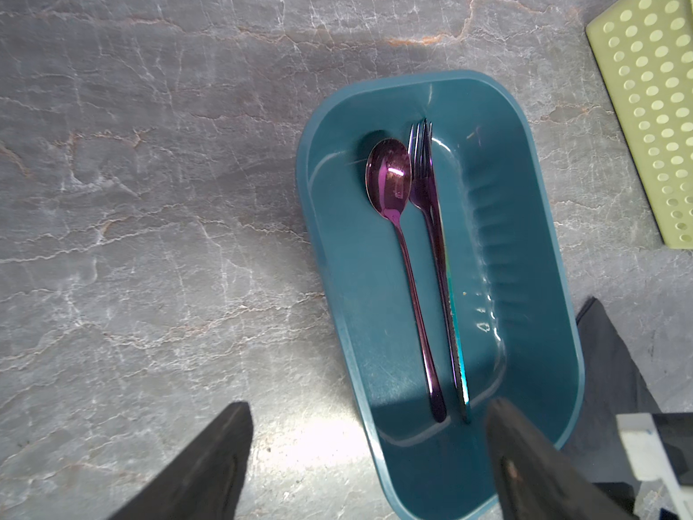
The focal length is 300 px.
Bucketing x into two bins where bin 0 is the right half, which does the part of the teal tub at x=513, y=304 fall in, column 1 or column 0?

column 0

If this image were displayed mirrored, would the part of the teal tub at x=513, y=304 show up on the left or right half?

left

